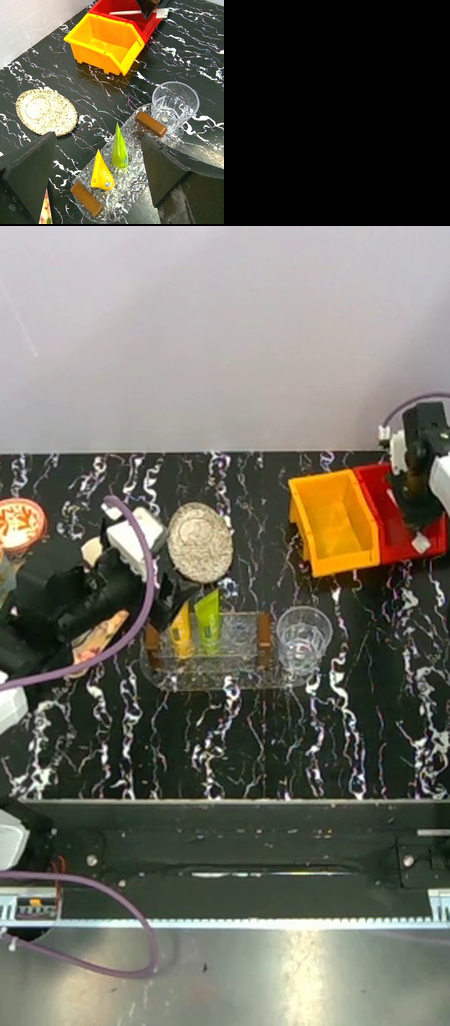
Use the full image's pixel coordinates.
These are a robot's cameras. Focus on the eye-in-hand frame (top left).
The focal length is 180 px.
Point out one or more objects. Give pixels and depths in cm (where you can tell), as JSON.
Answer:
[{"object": "orange-yellow toothpaste tube", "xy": [102, 175], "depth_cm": 24.5}, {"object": "clear tray", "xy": [131, 186]}, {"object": "lime green toothpaste tube", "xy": [119, 148], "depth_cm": 24.7}]

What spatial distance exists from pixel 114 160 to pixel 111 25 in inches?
14.88

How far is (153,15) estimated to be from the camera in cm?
53.3

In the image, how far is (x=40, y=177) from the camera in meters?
0.110

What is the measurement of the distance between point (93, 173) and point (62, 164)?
0.191m

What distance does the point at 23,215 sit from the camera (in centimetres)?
8.6

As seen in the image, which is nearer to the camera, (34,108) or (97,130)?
(97,130)

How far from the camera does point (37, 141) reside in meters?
0.115

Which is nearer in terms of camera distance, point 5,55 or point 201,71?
point 201,71

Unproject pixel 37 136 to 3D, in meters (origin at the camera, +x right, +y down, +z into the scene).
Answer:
(-0.177, 0.059, 0.424)

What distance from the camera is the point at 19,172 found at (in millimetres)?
81

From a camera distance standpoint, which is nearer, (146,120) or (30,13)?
(146,120)

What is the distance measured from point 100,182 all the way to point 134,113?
0.227m

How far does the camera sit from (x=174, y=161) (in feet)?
0.290

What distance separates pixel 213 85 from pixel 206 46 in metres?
0.135

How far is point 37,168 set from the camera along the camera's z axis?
10.5 centimetres

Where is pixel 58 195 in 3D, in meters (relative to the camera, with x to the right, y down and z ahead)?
(-0.109, 0.170, 0.360)

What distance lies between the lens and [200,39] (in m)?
0.540
